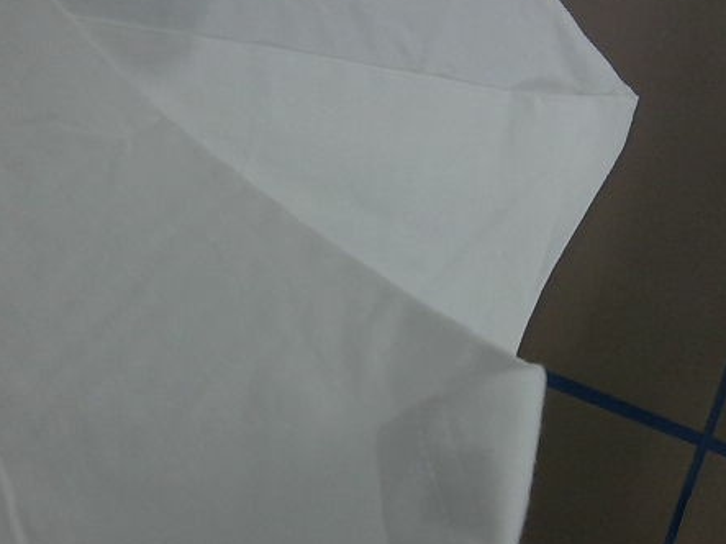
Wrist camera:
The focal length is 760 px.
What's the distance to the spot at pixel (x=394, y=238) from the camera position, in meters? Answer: 0.437
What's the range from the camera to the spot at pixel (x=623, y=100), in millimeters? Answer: 494
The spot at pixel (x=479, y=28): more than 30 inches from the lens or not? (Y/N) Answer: N
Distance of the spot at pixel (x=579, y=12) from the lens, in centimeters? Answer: 47.3
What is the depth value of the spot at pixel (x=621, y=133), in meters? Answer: 0.496
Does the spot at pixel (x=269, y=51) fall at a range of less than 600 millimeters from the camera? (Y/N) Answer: Y
